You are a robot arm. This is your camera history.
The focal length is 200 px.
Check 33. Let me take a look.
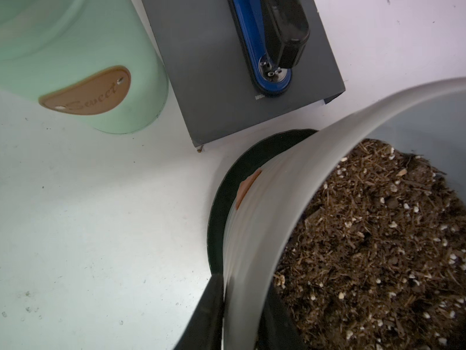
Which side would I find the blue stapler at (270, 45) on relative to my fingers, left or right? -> Right.
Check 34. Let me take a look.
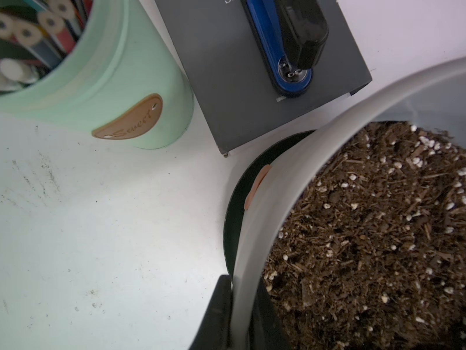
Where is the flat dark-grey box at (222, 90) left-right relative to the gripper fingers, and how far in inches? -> 0.8 in to the left.
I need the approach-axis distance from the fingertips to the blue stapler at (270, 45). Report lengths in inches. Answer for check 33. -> 4.7 in.
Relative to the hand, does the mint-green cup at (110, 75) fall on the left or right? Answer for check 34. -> Left.
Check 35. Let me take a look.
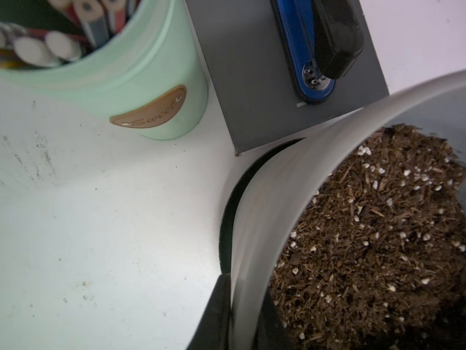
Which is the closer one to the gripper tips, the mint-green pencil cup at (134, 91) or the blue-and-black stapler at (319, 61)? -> The mint-green pencil cup.
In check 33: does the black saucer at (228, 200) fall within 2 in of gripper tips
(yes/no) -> No.
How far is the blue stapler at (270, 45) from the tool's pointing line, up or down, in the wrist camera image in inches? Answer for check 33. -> 4.0 in up.
